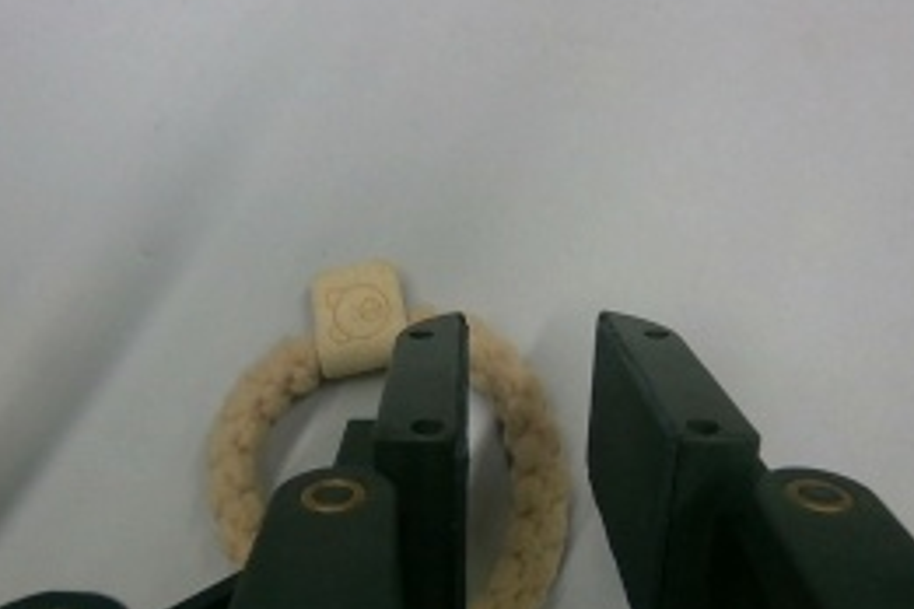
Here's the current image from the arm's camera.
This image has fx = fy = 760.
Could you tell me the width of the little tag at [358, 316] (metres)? about 0.015 metres
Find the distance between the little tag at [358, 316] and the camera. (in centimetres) about 11.9 centimetres
